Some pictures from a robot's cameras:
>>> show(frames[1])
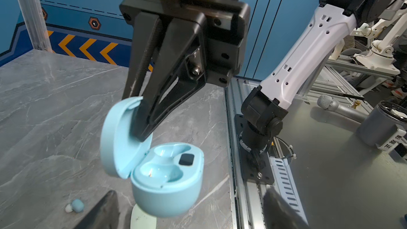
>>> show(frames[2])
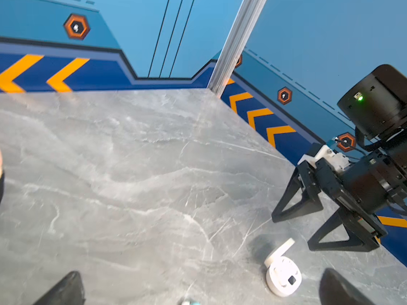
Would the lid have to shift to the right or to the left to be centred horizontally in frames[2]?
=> left
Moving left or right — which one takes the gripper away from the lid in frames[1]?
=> right
